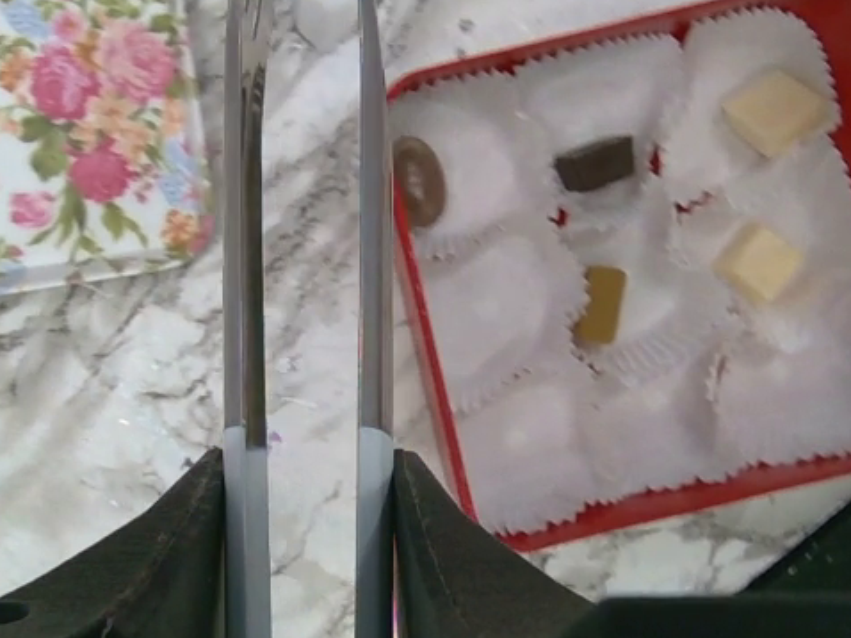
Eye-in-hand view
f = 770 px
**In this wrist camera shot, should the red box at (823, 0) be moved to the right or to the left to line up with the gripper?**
left

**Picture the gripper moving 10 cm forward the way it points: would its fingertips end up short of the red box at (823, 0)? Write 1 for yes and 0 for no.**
1

